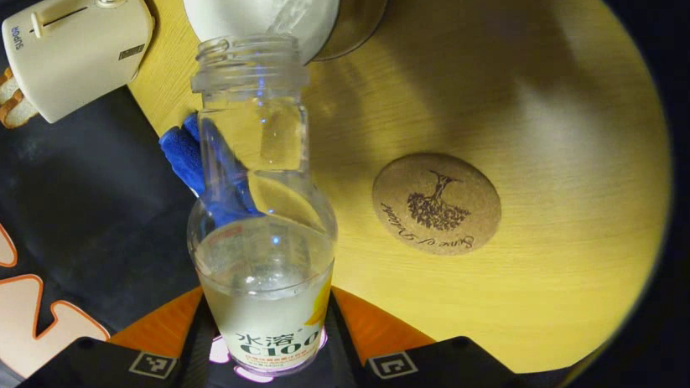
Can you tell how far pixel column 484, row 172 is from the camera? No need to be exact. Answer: 14 cm, roughly.
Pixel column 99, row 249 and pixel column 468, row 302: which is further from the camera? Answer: Pixel column 99, row 249 sits farther back.
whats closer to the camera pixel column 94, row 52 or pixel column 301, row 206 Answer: Pretty sure it's pixel column 301, row 206.
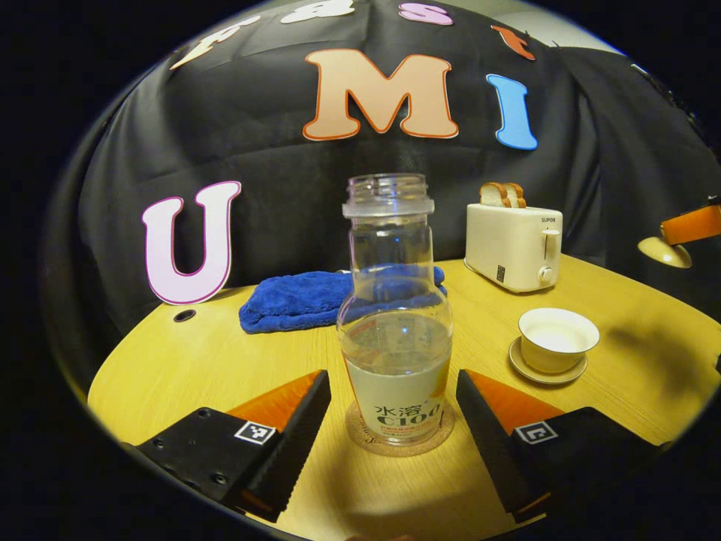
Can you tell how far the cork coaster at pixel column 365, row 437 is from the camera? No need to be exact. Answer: 13 cm, roughly.
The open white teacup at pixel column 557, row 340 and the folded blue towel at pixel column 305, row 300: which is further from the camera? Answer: The folded blue towel sits farther back.
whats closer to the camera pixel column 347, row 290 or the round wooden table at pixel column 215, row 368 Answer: Pretty sure it's the round wooden table at pixel column 215, row 368.
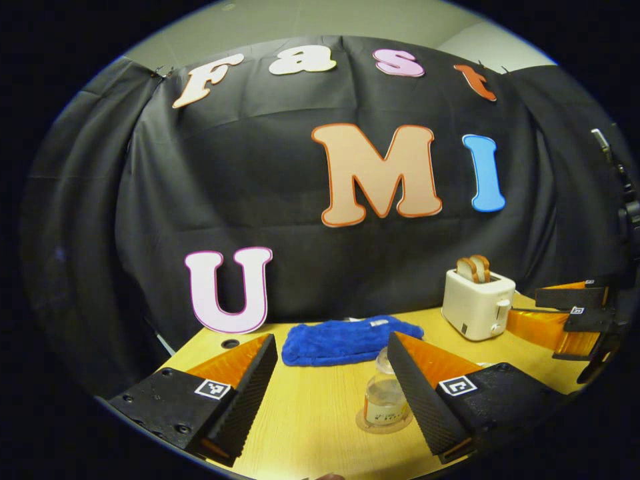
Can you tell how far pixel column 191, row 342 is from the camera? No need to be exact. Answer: 46 cm, roughly.
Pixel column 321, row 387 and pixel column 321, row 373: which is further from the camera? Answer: Pixel column 321, row 373 sits farther back.
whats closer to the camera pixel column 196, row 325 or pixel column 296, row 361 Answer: Pretty sure it's pixel column 296, row 361.
